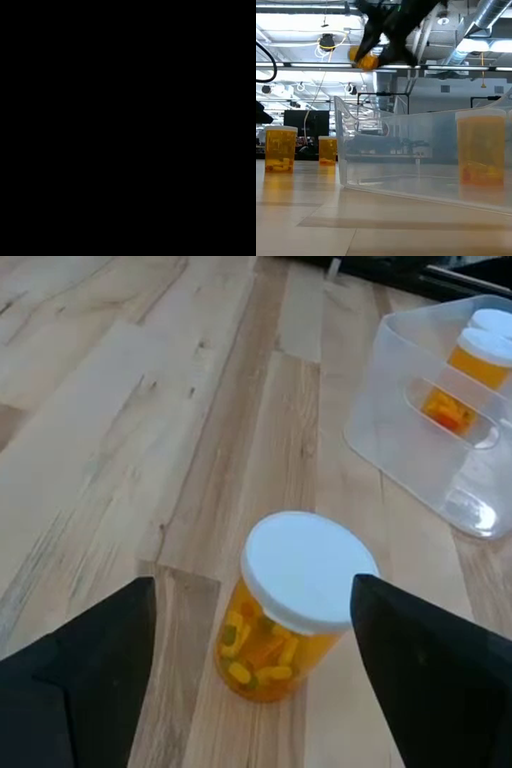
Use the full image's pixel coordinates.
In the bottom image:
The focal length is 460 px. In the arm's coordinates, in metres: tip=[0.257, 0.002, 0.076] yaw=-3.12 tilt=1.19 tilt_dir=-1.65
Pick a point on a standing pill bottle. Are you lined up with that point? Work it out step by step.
Standing pill bottle: at (287, 613)
Spot straight below the gripper: (187, 746)
Gap right in the image ≈ 0.018 m
Gap up in the image ≈ 0.017 m
Image right, in the arm's axes = (cos(yaw), sin(yaw)) = (cos(-3.12), sin(-3.12)) = (-1.000, -0.022)
Image up, in the arm's axes = (-sin(yaw), cos(yaw)) = (0.022, -1.000)
Move = gap right × image right + gap up × image up = 0.018 × (-1.000, -0.022) + 0.017 × (0.022, -1.000) = (-0.018, -0.017) m
New position = tip + move = (0.257, 0.002) + (-0.018, -0.017) = (0.239, -0.015) m
Length of the move = √((-0.018)² + (-0.017)²) = 0.025 m
Lined up (within 0.02 m)? 0.025 ≥ 0.02, so no
